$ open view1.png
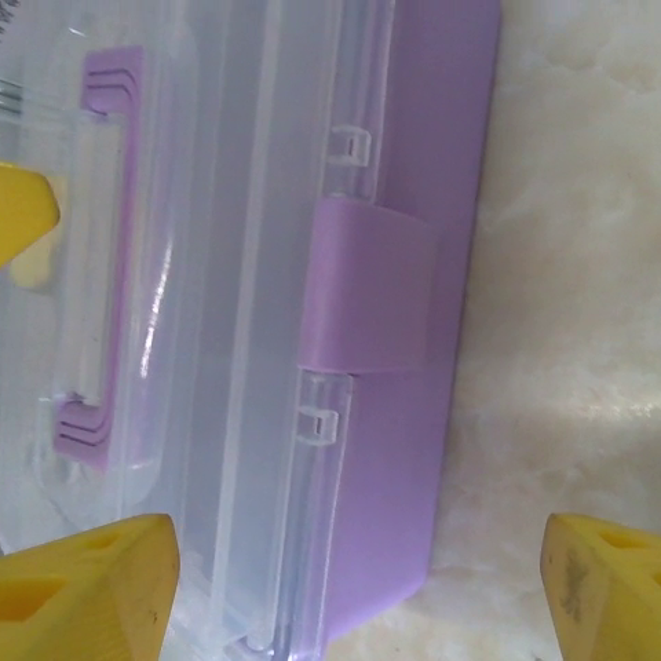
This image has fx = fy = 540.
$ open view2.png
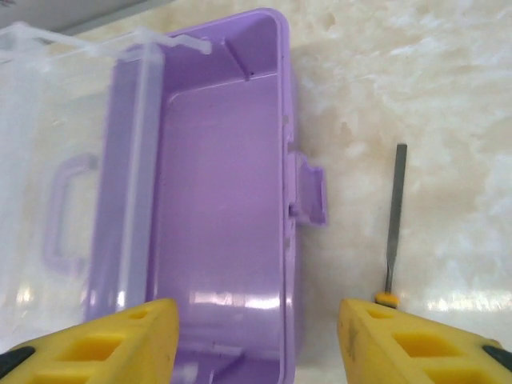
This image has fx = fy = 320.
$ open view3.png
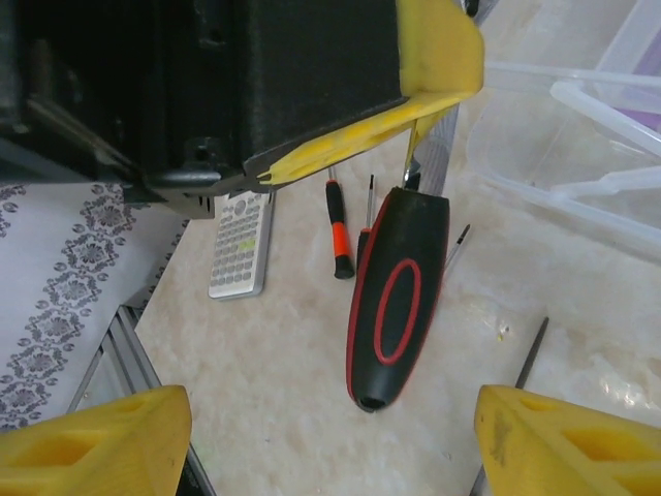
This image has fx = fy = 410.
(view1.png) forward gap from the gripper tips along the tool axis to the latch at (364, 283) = 7.8 cm
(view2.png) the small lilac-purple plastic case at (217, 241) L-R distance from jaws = left 3.5 cm
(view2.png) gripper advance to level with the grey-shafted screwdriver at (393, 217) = 13.8 cm
